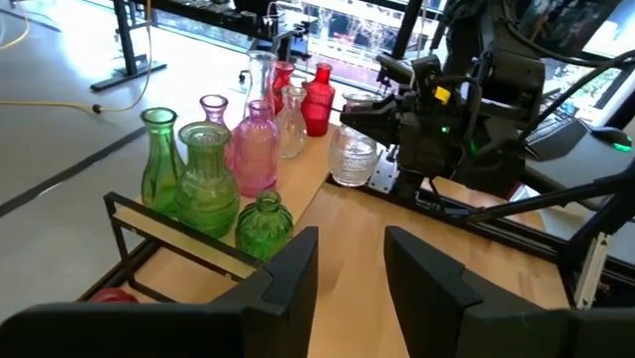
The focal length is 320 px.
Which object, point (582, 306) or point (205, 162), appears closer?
point (205, 162)

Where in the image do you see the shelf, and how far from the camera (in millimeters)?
[172, 239], 364 millimeters

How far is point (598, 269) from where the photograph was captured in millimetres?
600

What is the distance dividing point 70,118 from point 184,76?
1.095 meters

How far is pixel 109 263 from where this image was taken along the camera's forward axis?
56.19 inches

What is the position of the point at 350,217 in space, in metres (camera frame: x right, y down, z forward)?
(0.070, 0.080, 0.675)

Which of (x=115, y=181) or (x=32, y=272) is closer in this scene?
(x=32, y=272)

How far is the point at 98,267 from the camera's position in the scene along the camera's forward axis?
1401 mm

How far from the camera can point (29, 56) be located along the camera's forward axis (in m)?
2.791

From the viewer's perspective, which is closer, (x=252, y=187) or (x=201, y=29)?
(x=252, y=187)

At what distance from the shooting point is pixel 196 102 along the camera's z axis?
2.732 meters

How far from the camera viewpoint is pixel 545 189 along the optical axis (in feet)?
2.714

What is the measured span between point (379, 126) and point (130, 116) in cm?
246.0

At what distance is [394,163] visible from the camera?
0.827 metres

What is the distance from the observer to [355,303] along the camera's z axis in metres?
0.519

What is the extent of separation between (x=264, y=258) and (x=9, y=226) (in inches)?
69.78

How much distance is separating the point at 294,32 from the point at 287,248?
2251 mm

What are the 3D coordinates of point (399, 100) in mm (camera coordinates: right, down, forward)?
(112, -106, 439)
